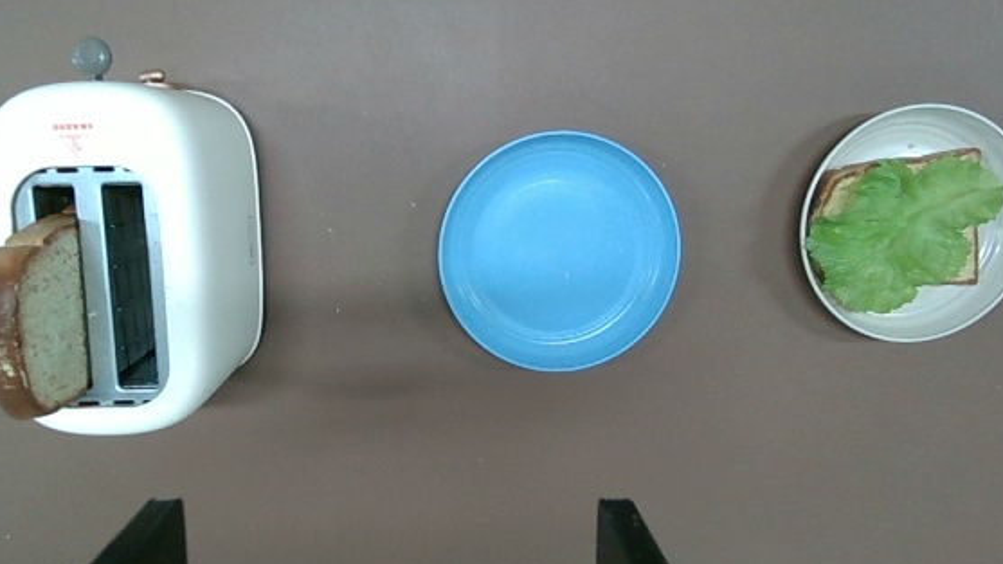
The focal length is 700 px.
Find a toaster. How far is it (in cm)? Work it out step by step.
Position in the image: (150, 159)
Edge pixels: (113, 82), (138, 430)
Span in the image = √((138 − 113)² + (430 − 82)²) = 349 px
Real span ≈ 21.6 cm
Distance from the camera = focal length × real span / span in the image = 700 × 21.6 / 349 = 43.3 cm
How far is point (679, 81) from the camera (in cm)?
57.4
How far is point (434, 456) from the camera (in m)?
0.62
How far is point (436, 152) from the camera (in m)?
0.58
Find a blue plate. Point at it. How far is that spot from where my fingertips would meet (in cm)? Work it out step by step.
Where the fingertips would meet: at (394, 513), depth ≈ 16.4 cm
Blue plate: at (562, 231), depth ≈ 58.4 cm
Ahead = object depth − fingertip depth = 58.4 − 16.4 = 42.0 cm
Right of the fingertips ≈ 11.4 cm
Down from the fingertips ≈ -7.7 cm
Distance = √(ahead² + right² + down²) = √(42.0² + 11.4² + (-7.7)²) = 44.2 cm
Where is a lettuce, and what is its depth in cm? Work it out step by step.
Position in the image: (897, 240)
Edge pixels: (835, 298), (972, 161)
Span in the image = √((972 − 835)² + (298 − 161)²) = 194 px
Real span ≈ 15.8 cm
Distance from the camera = focal length × real span / span in the image = 700 × 15.8 / 194 = 57.0 cm
